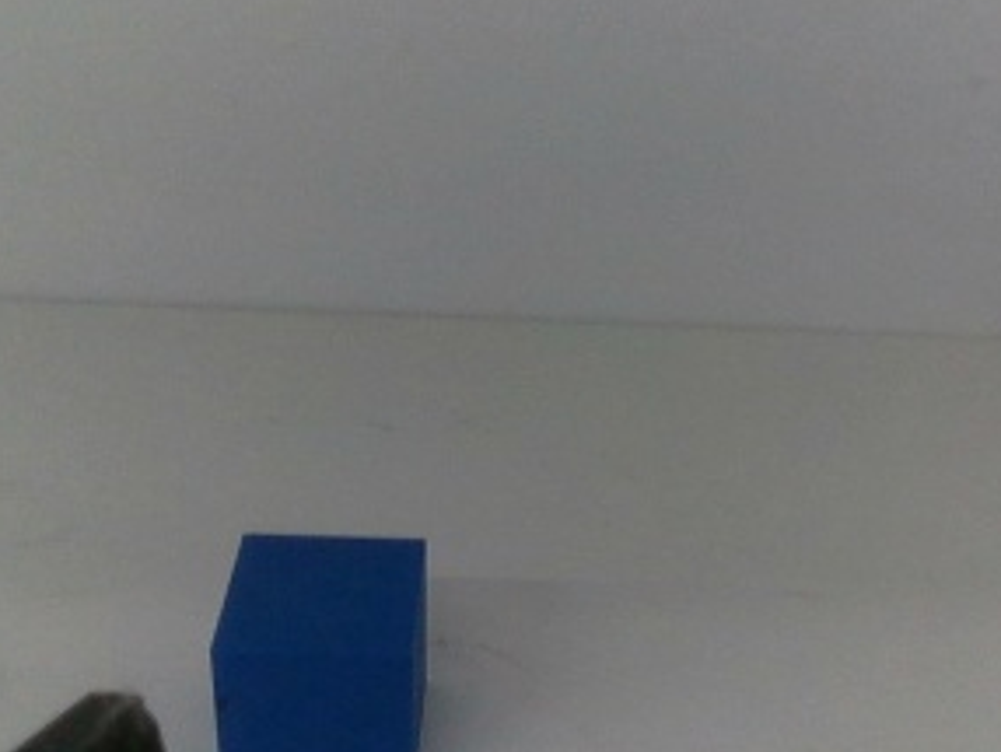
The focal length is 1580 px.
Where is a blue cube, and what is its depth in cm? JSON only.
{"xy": [316, 641], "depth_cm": 39.5}
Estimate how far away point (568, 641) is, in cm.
48.3
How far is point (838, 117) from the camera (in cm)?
63.7
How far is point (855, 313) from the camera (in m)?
0.679
